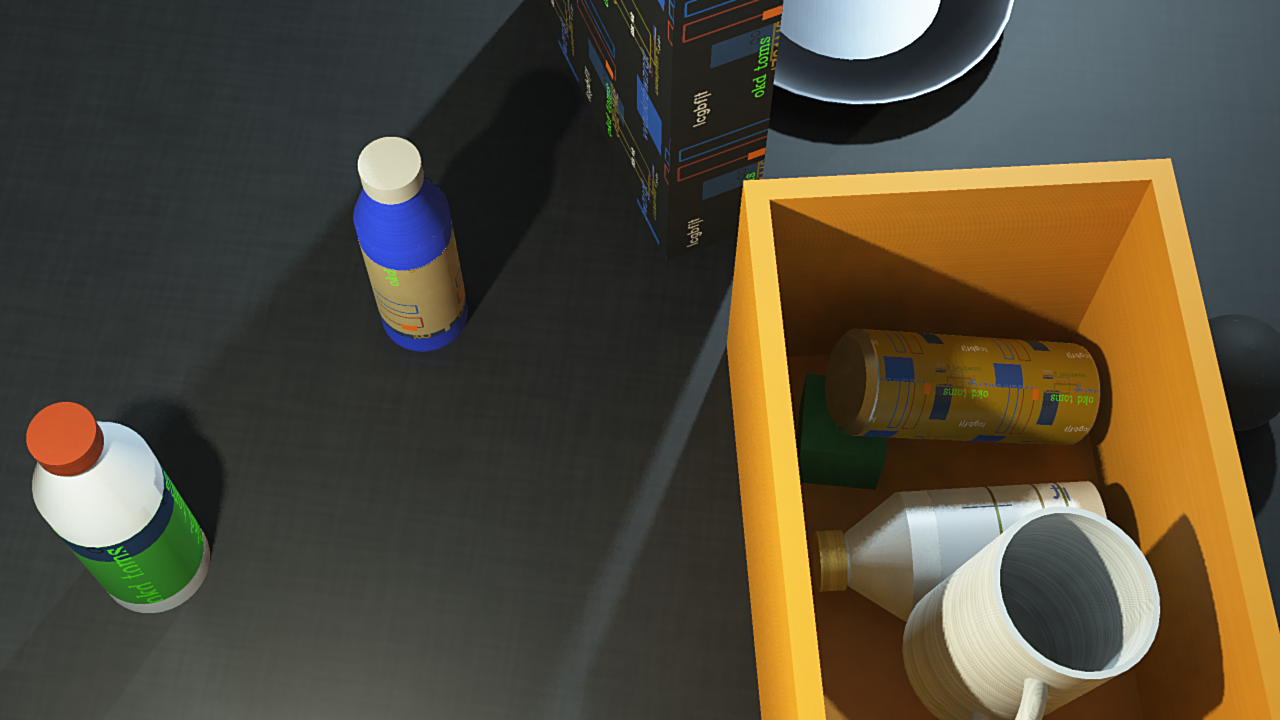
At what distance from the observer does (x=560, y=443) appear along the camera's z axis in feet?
3.07

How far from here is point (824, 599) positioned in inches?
35.21

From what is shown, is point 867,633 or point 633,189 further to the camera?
point 633,189

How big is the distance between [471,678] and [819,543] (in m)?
0.19

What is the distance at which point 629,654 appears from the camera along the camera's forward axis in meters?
0.89

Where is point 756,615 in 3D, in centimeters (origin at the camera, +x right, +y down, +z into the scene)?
(5.8, 12.7, 86.6)

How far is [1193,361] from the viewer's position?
2.521ft

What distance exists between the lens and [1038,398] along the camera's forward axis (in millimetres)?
870

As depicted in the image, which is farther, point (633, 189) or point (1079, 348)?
point (633, 189)

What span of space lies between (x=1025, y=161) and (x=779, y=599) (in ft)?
1.25

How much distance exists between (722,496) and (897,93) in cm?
26.6

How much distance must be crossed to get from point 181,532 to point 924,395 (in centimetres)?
36.8

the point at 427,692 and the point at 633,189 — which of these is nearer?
the point at 427,692

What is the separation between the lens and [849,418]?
85.6cm

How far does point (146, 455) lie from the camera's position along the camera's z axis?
803 millimetres

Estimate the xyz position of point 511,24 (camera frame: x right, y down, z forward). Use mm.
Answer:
(-78, -203, 1057)

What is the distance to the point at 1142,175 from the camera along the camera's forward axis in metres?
0.81
